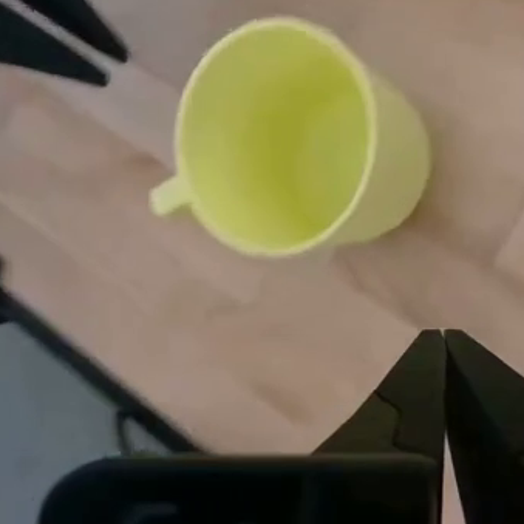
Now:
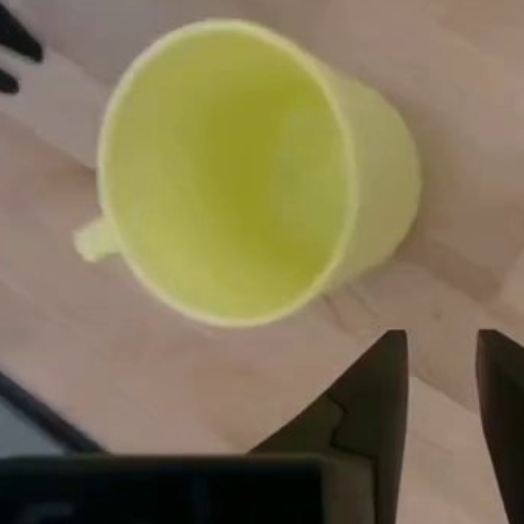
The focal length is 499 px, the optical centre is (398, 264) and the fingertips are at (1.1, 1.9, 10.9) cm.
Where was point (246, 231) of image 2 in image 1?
[283, 197]
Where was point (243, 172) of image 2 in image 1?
[283, 151]
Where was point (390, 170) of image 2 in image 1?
[405, 151]
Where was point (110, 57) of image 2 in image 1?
[176, 61]
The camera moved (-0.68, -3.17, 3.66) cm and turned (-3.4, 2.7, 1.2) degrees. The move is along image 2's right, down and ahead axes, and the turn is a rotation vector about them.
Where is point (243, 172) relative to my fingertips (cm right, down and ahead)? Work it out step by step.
Match in image 1: (283, 151)
Lens distortion: small
Corrected for the turn = (283, 151) rotated by (3.4, -2.7, -1.2) degrees = (253, 121)
Parallax in y = 121 - 172 = -51 px
Pixels from centre = 121 - 264 = -143 px
Depth = (focal length * move down - pixels from centre * move ahead) / parallax = (499 * (-3.17) - (-143) * 3.66) / (-51) = (-1581.83 - (-523.38)) / (-51) = -1058.45 / (-51) = 20.8 cm
Right of the camera = (x - centre x) * depth / focal length = (243 - 398) * 20.8 / 499 = -6.5 cm
Down from the camera = (y - centre y) * depth / focal length = (172 - 264) * 20.8 / 499 = -3.8 cm
Offset = (right, down, depth) - fingertips = (-6.5, -3.8, 20.8) - (1.1, 1.9, 10.9) = (-7.6, -5.7, 9.9) cm
Between the fingers? no
